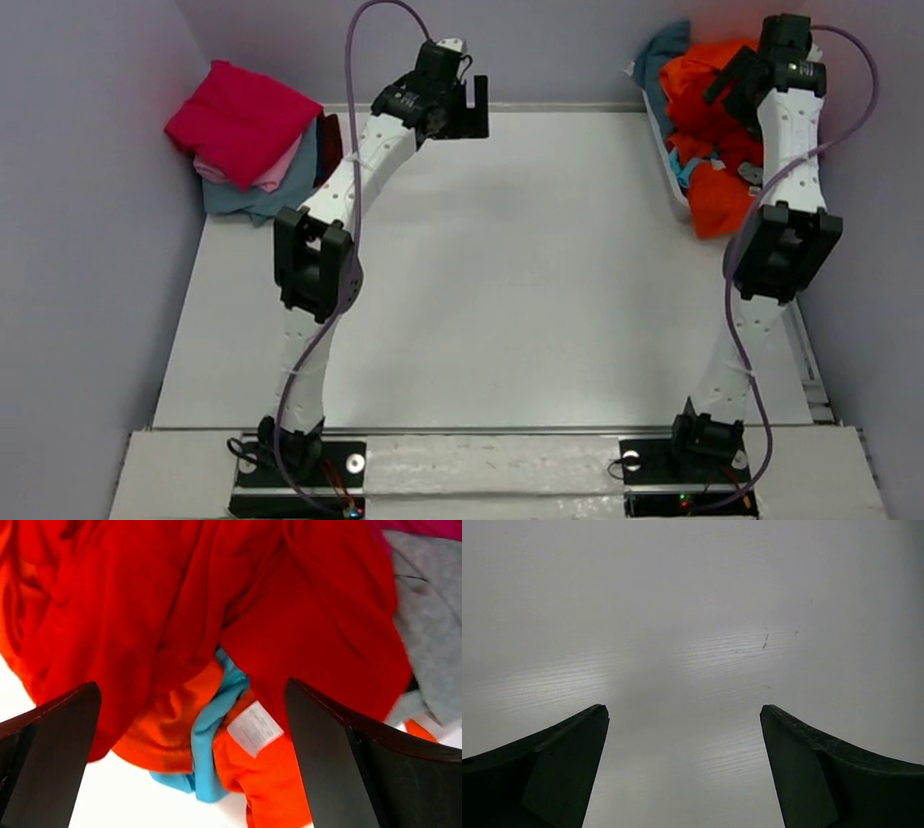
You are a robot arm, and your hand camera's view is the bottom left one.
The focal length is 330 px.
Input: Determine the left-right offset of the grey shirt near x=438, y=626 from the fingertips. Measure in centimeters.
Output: Just about 13.3 centimeters right.
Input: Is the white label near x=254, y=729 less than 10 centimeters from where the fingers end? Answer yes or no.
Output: Yes.
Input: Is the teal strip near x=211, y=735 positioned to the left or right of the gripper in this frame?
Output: Easy: right.
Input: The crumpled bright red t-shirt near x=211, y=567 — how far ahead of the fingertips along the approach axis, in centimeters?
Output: 6.5 centimeters forward.
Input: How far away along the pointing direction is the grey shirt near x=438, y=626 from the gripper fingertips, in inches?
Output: The grey shirt near x=438, y=626: 1.6 inches.
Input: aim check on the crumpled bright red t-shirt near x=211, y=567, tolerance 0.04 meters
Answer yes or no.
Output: Yes.
